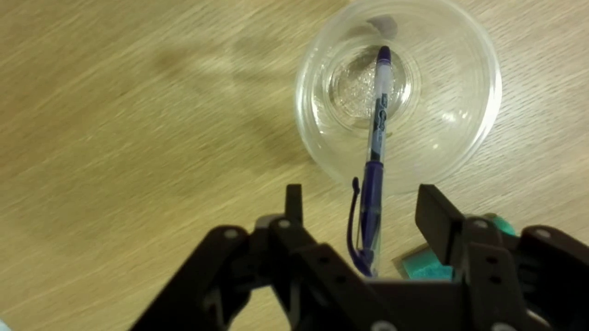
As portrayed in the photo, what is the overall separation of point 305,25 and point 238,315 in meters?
0.23

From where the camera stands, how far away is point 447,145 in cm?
24.0

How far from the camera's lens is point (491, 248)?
101mm

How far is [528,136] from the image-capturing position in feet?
0.78

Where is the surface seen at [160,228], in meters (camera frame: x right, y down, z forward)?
(-0.104, 0.047, 0.258)

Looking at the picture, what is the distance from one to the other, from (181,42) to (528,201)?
0.896ft

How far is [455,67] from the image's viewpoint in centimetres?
22.2

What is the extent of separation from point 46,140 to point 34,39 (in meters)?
0.07

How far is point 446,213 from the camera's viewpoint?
0.13 m

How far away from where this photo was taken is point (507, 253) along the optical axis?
0.10 metres

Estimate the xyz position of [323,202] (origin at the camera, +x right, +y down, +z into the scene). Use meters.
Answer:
(0.019, 0.027, 0.252)

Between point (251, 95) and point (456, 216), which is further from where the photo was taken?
point (251, 95)

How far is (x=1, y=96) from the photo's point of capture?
231 mm

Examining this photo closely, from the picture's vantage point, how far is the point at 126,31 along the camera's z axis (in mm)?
217

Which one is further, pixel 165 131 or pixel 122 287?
pixel 122 287

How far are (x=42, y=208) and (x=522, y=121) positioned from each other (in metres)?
0.35

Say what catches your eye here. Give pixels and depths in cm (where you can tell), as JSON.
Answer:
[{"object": "pen", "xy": [377, 147]}, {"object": "cup", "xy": [453, 88], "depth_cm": 22.7}]
